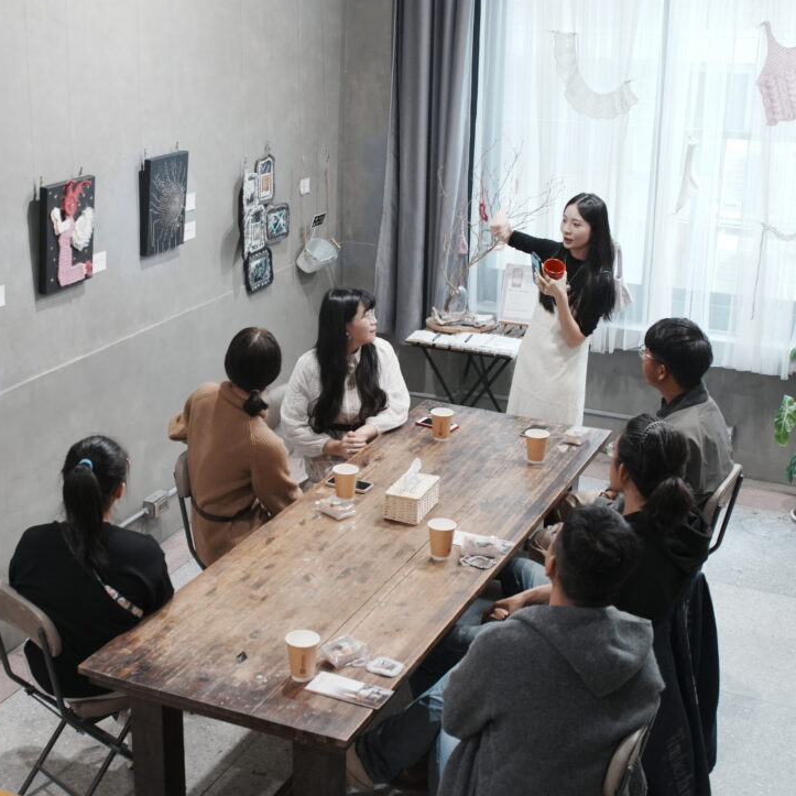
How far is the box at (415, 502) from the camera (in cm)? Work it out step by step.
Edge pixels: (383, 499), (438, 499)
Actual size ≈ 18.4 cm
Size in pixels = 438 - 383 = 55 px
Focal length ≈ 1290 px
Distance = focal length · actual size / size in pixels = 1290 · 18.4 / 55 = 431.6 cm
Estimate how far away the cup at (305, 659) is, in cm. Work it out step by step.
Edge pixels: (302, 628), (302, 683)
Actual size ≈ 13.8 cm
Size in pixels = 683 - 628 = 55 px
Distance = focal length · actual size / size in pixels = 1290 · 13.8 / 55 = 323.7 cm
